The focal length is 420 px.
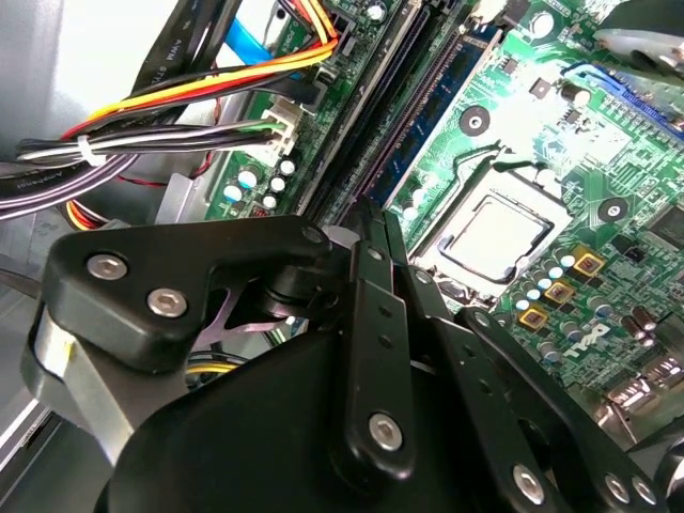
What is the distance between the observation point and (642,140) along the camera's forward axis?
0.167m

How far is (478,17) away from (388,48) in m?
0.030

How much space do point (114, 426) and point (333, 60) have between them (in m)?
0.138

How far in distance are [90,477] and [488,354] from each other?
210 millimetres

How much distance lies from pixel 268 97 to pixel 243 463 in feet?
0.462

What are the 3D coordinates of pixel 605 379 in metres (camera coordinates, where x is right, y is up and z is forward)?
(0.148, -0.071, 0.235)

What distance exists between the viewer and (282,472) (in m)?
0.059

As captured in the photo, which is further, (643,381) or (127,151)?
(643,381)

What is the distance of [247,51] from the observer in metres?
0.123

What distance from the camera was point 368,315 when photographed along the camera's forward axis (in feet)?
0.294

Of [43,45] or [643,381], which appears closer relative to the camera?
[43,45]

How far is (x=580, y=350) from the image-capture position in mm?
225

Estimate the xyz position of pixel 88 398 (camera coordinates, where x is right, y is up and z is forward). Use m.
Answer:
(-0.042, -0.024, 0.069)

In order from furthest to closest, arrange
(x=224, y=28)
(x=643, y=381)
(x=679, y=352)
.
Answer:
1. (x=643, y=381)
2. (x=679, y=352)
3. (x=224, y=28)

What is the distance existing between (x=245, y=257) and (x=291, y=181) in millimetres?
88

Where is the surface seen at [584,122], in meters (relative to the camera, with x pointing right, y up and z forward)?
(0.095, 0.052, 0.164)

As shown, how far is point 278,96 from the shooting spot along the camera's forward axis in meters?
0.160

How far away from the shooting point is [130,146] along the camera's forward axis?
126 millimetres

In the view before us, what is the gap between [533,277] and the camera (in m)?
0.197

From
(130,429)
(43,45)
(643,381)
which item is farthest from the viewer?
(643,381)

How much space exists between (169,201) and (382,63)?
11.8 cm

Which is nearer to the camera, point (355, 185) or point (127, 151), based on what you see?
point (127, 151)

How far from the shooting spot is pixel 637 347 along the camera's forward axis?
0.221 m
